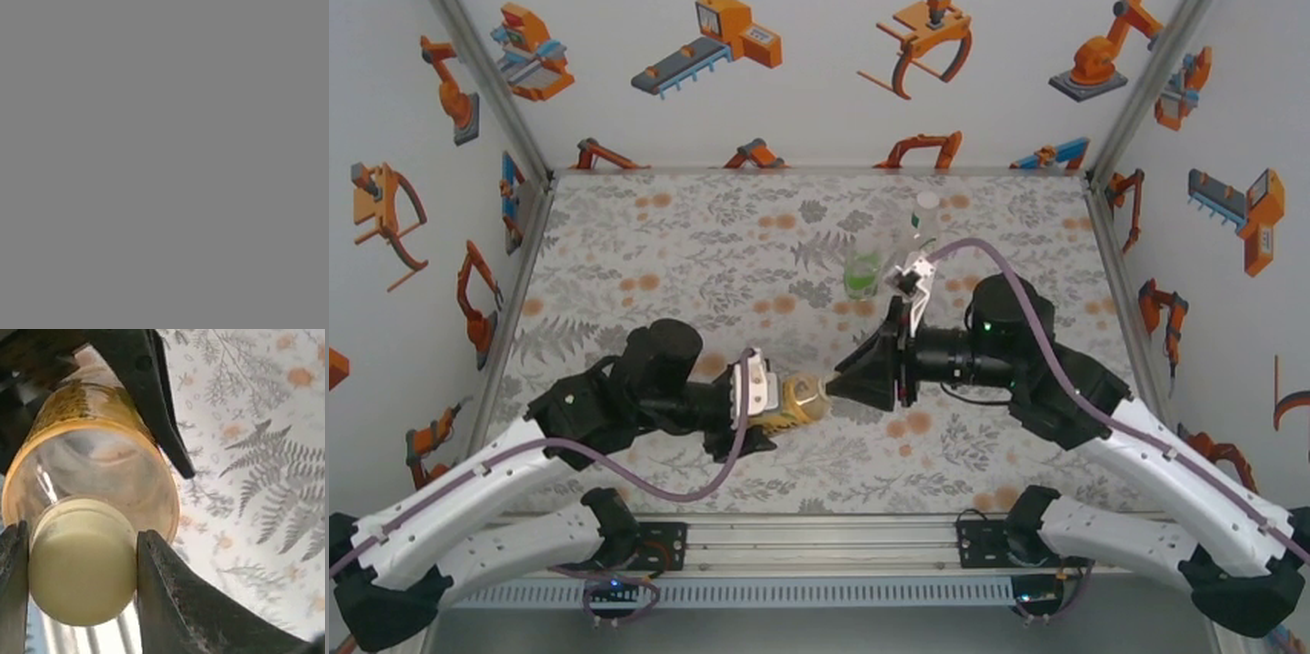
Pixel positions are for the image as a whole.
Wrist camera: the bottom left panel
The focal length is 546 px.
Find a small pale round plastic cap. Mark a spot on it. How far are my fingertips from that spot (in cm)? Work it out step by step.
Where the fingertips would meet: pixel (84, 537), depth ~ 14.9 cm
Small pale round plastic cap: pixel (82, 560), depth ~ 14.2 cm
Forward = object depth - fingertip depth = 14.2 - 14.9 = -0.7 cm
Right of the fingertips ~ -0.1 cm
Down from the fingertips ~ 0.5 cm
Straight-line distance = sqrt(forward**2 + right**2 + down**2) = sqrt((-0.7)**2 + (-0.1)**2 + 0.5**2) = 0.9 cm
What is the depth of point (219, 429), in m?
0.52
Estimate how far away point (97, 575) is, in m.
0.14
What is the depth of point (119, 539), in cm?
14.3
